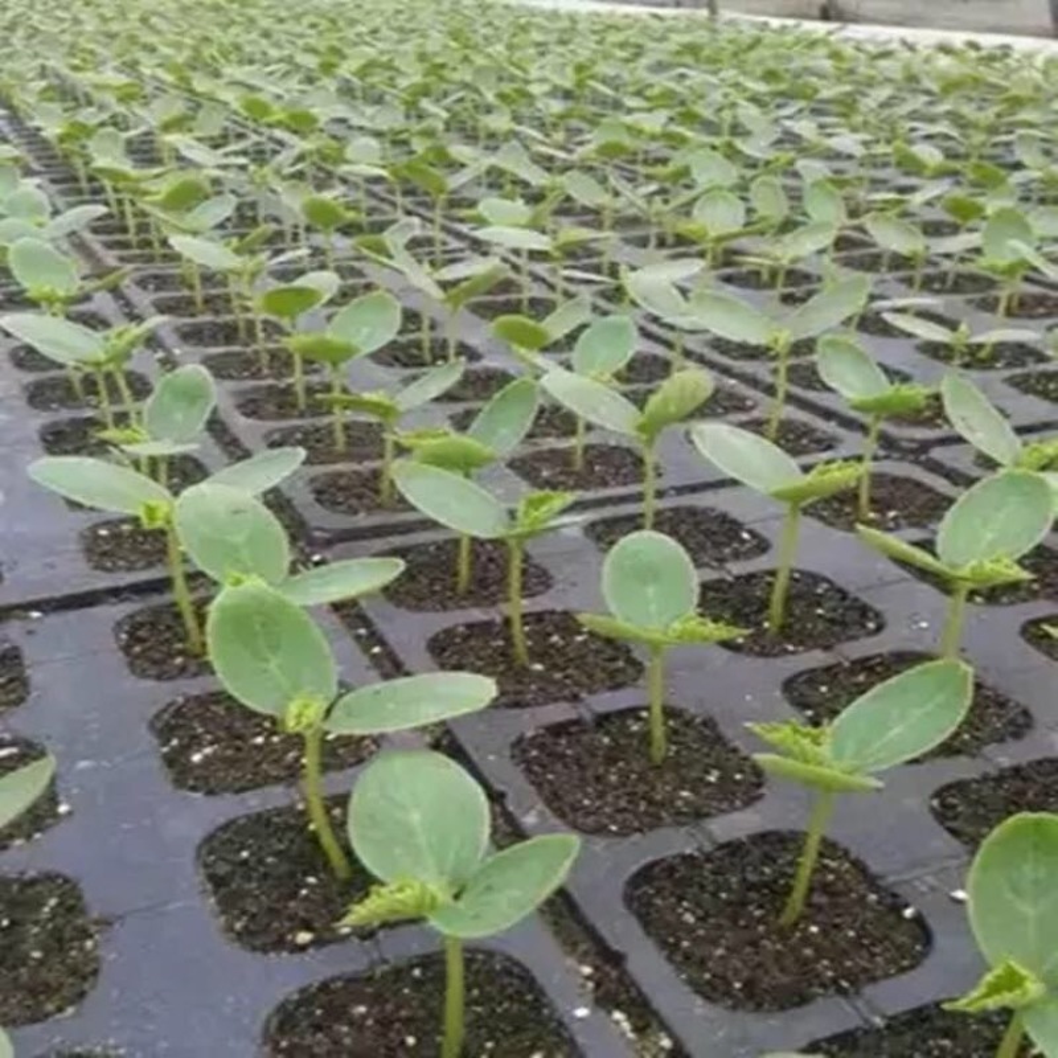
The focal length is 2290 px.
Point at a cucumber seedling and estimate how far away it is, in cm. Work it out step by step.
Position in the image: (862, 747)
Endpoints: (780, 917), (952, 660)
Apparent size = sqrt((952 - 780)^2 + (917 - 660)^2) = 309 px
Actual size ≈ 5.1 cm
Distance = focal length * actual size / apparent size = 2290 * 5.1 / 309 = 37.8 cm
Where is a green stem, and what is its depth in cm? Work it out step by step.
Position in the image: (320, 807)
Endpoints: (306, 732), (339, 878)
Apparent size = sqrt((339 - 306)^2 + (878 - 732)^2) = 150 px
Actual size ≈ 2.6 cm
Distance = focal length * actual size / apparent size = 2290 * 2.6 / 150 = 39.7 cm
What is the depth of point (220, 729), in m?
0.456
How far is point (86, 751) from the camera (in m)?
0.449
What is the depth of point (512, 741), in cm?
45.1
